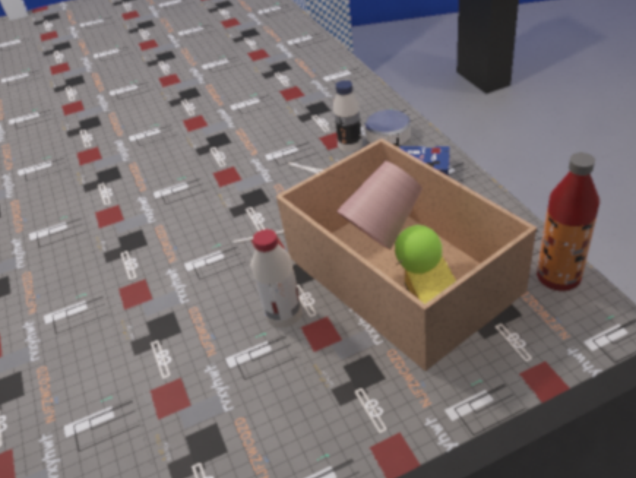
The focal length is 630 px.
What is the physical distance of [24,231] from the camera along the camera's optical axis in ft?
3.68

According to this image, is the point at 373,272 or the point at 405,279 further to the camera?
the point at 405,279

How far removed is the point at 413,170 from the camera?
37.37 inches

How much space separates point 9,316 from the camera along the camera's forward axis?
970mm

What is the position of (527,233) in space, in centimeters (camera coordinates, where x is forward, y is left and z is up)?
(78.8, -26.6, 0.8)

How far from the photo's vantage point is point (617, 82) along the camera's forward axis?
2.63m

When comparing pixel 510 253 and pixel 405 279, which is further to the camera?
pixel 405 279

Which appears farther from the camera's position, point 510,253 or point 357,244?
point 357,244

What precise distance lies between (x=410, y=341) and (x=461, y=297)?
0.09m

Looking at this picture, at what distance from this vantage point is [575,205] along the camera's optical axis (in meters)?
0.77

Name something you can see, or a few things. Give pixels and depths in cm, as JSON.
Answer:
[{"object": "can", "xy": [388, 127], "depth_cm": 116.5}, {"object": "bottle", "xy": [569, 225], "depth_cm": 78.7}]

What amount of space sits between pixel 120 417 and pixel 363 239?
43.3 cm

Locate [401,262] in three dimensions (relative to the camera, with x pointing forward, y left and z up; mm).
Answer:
(841, -112, -31)

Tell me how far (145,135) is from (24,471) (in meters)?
0.73

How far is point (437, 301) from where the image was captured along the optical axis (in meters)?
0.73

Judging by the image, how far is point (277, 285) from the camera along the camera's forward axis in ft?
2.72

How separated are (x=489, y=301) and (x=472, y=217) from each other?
0.13m

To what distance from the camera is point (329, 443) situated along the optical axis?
73.7cm
